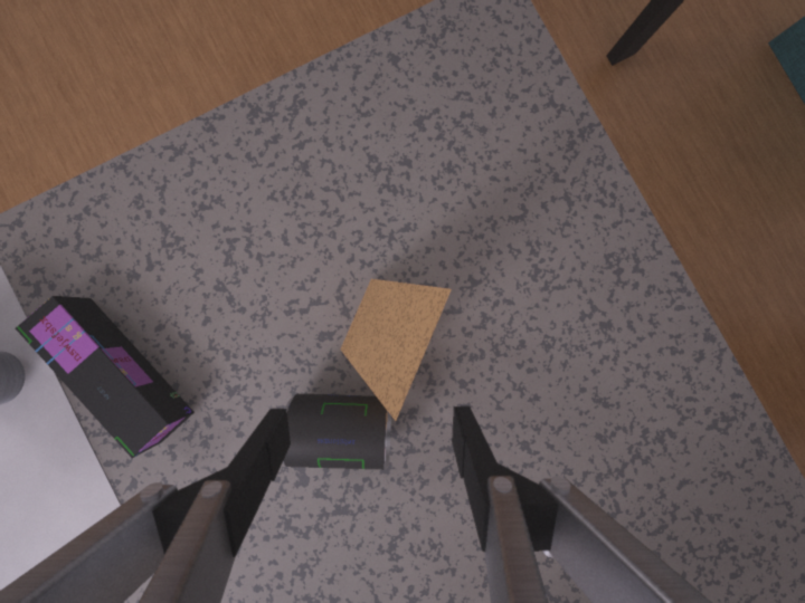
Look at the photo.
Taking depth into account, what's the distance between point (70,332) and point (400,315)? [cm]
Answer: About 35.8 cm.
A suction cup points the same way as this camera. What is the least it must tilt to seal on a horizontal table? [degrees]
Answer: About 3°.
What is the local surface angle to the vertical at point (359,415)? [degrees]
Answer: About 48°.
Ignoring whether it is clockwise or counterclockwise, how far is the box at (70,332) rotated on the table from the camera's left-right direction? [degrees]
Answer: About 47°.
